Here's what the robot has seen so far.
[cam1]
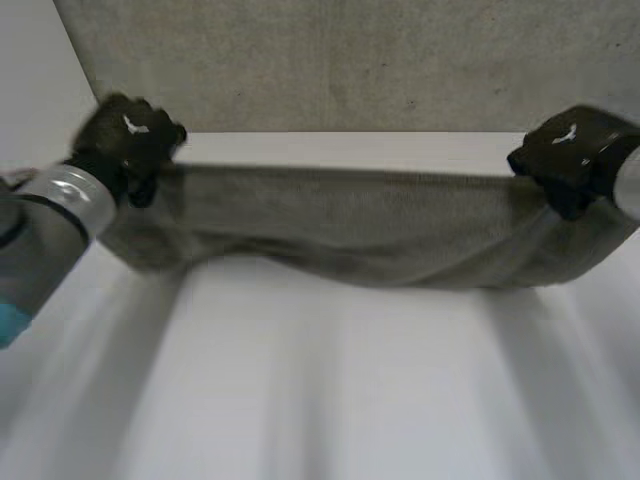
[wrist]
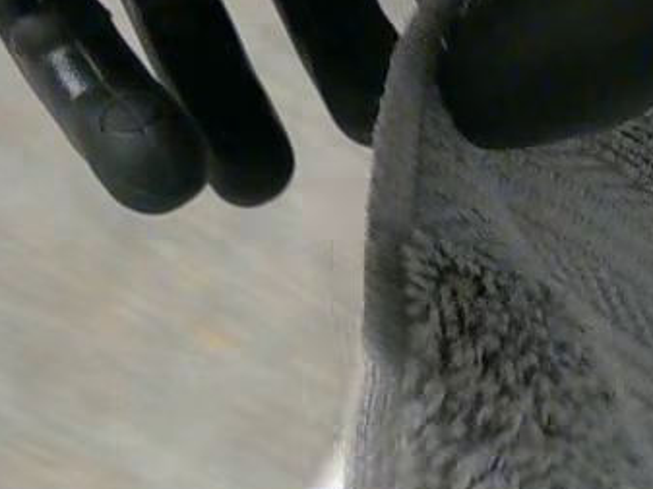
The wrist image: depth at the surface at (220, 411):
656 mm
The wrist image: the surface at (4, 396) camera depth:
611 mm
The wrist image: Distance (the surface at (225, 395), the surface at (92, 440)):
112 mm
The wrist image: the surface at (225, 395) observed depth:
656 mm
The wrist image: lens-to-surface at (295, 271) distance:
661 mm
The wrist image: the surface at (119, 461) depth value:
639 mm
